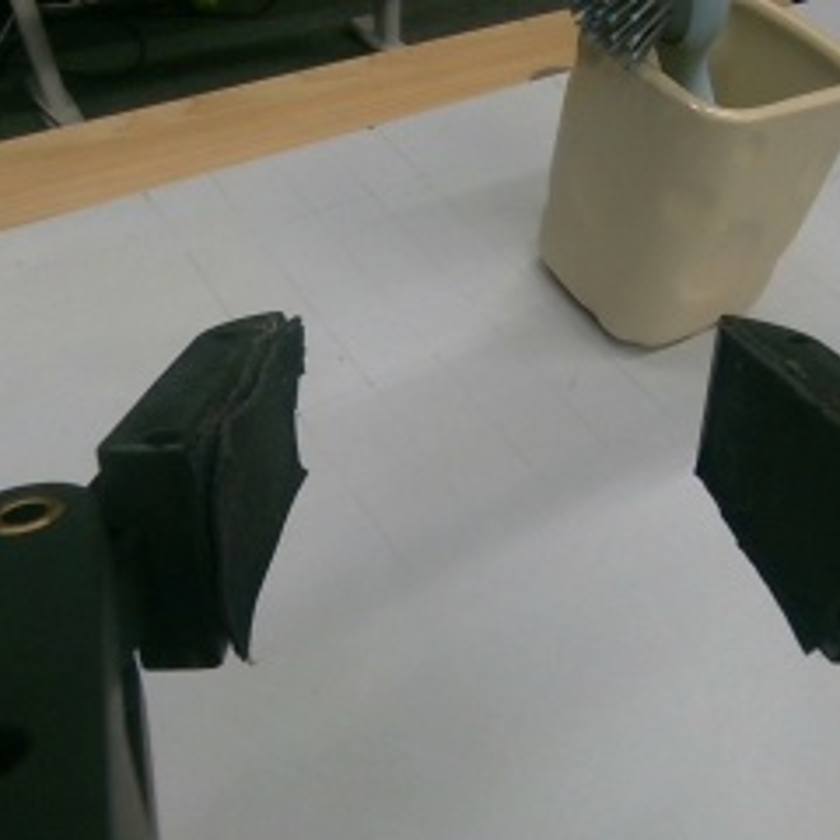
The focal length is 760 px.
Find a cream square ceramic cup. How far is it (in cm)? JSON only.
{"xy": [687, 176], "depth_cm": 24.4}
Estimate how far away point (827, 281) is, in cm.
35.5
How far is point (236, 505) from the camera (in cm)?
8.4
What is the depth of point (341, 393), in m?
0.287
